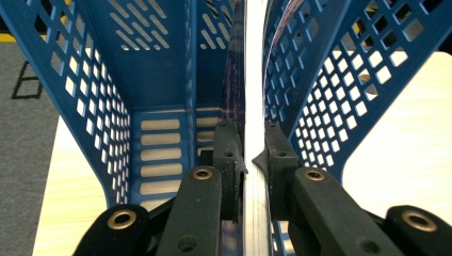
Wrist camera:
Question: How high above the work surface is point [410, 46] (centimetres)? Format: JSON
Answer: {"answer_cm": 22.3}

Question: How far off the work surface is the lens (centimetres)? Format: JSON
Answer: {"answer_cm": 33.6}

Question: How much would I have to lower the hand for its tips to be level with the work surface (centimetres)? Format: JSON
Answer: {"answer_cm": 23.3}

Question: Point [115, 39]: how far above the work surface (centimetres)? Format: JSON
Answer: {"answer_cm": 15.2}

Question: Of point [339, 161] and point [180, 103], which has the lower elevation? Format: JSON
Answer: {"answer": "point [180, 103]"}

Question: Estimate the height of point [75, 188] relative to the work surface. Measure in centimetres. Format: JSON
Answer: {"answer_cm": 0.0}

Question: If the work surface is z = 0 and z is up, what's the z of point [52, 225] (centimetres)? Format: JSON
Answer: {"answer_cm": 0.0}

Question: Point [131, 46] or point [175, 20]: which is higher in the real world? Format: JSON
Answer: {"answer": "point [175, 20]"}

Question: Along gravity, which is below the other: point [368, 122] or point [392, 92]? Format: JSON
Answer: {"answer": "point [368, 122]"}

